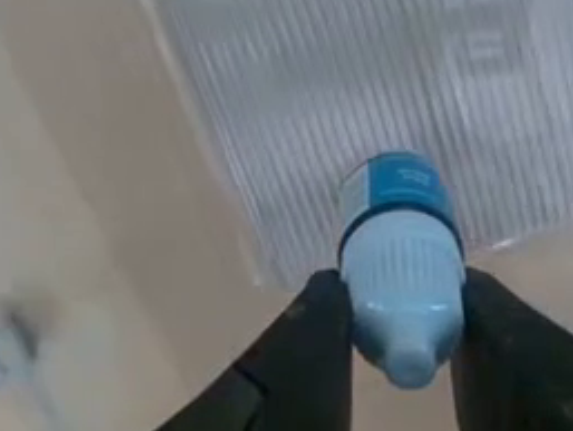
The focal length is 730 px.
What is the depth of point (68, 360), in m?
0.231
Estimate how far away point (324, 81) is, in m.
0.197
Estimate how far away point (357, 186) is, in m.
0.122
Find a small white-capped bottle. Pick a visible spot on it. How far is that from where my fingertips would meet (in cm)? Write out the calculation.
Where the fingertips would meet: pixel (400, 317), depth ≈ 10.9 cm
Small white-capped bottle: pixel (400, 253), depth ≈ 9.8 cm
Forward = object depth - fingertip depth = 9.8 - 10.9 = -1.1 cm
Right of the fingertips ≈ -0.1 cm
Down from the fingertips ≈ -1.1 cm
Distance = sqrt(forward^2 + right^2 + down^2) = sqrt((-1.1)^2 + (-0.1)^2 + (-1.1)^2) = 1.6 cm
